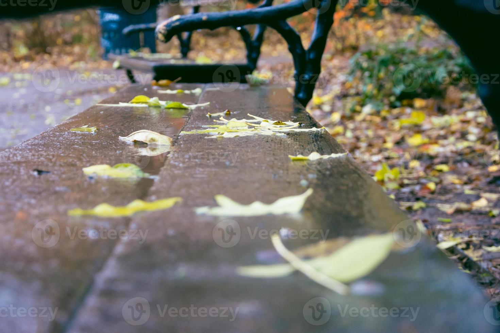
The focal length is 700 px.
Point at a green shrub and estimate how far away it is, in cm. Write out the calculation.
Location: (405, 74)
Edge pixels: (348, 79), (472, 69)
Apparent size = √((472 - 348)² + (79 - 69)²) = 124 px
Physical size ≈ 79.7 cm
Distance = focal length · physical size / apparent size = 700 · 79.7 / 124 = 449.9 cm
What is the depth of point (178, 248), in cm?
109.1
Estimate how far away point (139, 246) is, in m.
1.096
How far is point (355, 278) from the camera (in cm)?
104.8
